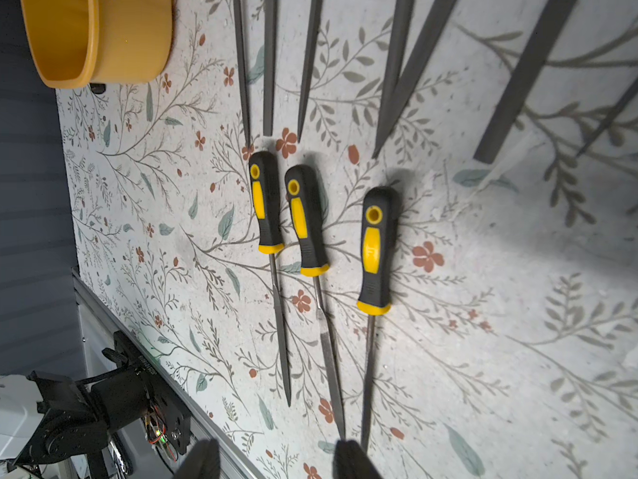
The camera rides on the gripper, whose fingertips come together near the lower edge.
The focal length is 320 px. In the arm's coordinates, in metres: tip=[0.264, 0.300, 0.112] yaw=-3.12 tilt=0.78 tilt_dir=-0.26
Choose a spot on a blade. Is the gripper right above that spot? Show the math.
Blade: pixel (279, 303)
Spot straight below the gripper: (420, 335)
Gap right in the picture: about -0.097 m
Gap up in the picture: about -0.007 m, after correcting for the viewing angle (in raw pixels, the point is above the landing spot)
Picture right, in the arm's axes = (cos(yaw), sin(yaw)) = (cos(-3.12), sin(-3.12)) = (-1.000, -0.022)
Picture up, in the arm's axes = (-sin(yaw), cos(yaw)) = (0.022, -1.000)
Move = gap right * picture right + gap up * picture up = -0.097 * (-1.000, -0.022) + (-0.007) * (0.022, -1.000) = (0.097, 0.009) m
Goal = tip + move = (0.264, 0.300) + (0.097, 0.009) = (0.361, 0.309) m
Length of the move = sqrt(0.097^2 + 0.009^2) = 0.097 m
Lined up (within 0.02 m)? 0.097 >= 0.02, so no
